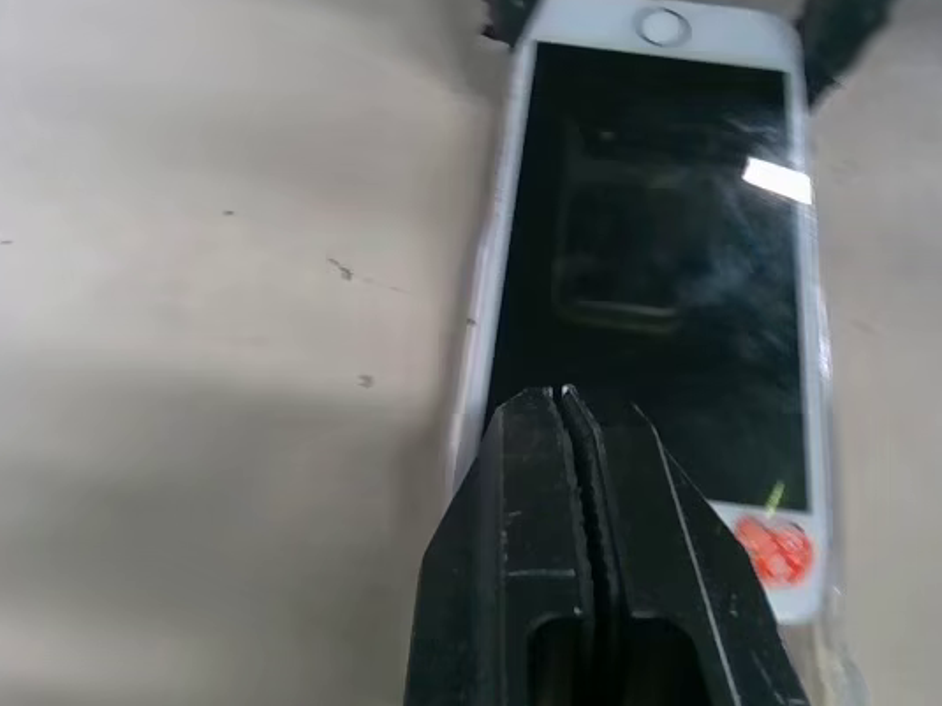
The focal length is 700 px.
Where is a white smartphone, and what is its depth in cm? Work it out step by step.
Position in the image: (645, 263)
Edges: (474, 279), (822, 323)
Size in pixels = √((822 - 474)² + (323 - 279)²) = 351 px
Physical size ≈ 5.9 cm
Distance = focal length · physical size / size in pixels = 700 · 5.9 / 351 = 11.8 cm
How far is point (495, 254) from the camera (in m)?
0.121
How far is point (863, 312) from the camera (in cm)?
12.4
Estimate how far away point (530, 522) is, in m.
0.065
